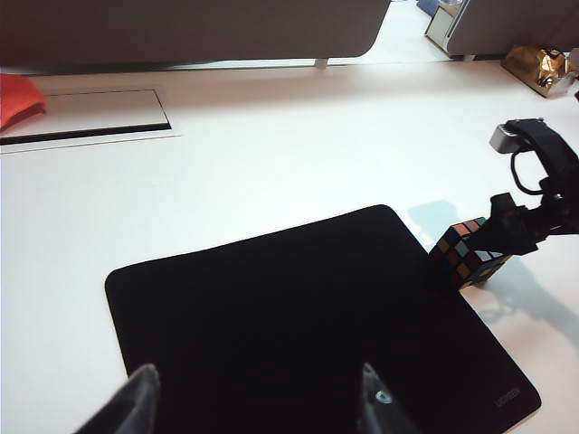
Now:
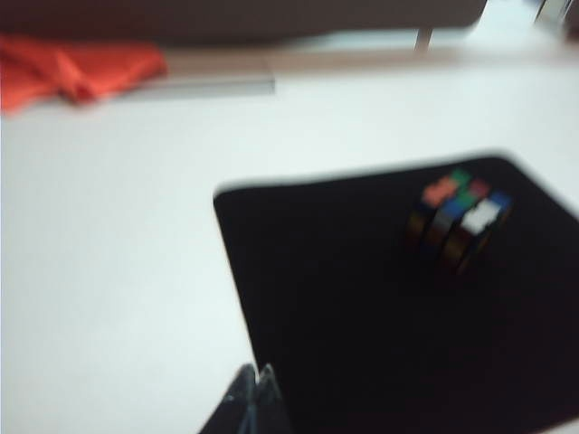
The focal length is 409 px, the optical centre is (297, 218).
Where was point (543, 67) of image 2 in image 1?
[426, 96]
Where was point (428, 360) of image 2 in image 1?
out of view
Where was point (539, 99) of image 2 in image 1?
[420, 135]
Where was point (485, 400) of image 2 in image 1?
out of view
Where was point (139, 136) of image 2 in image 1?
[15, 199]
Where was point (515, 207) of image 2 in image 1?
[391, 263]
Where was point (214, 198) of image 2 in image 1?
[105, 278]
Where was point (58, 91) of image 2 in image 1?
out of view
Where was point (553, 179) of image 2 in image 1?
[425, 228]
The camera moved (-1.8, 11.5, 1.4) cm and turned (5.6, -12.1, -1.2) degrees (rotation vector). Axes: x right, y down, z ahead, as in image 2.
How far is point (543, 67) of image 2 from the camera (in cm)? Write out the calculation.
Same point in image 1: (426, 96)
Lens distortion: small
Corrected for the turn = (426, 96) rotated by (-5.6, 12.1, 1.2) degrees = (527, 133)
Shift in y = 133 - 67 = 66 px
Pixels from centre = 133 - 218 = -85 px
Depth = (focal length * move down - pixels from centre * move ahead) / shift = (409 * 11.5 - (-85) * 1.4) / 66 = (4703.5 - (-119)) / 66 = 4822.5 / 66 = 73.1 cm
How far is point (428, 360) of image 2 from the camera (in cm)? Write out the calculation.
Same point in image 1: out of view, so can't triangulate
Depth by eye: about 29.6 cm
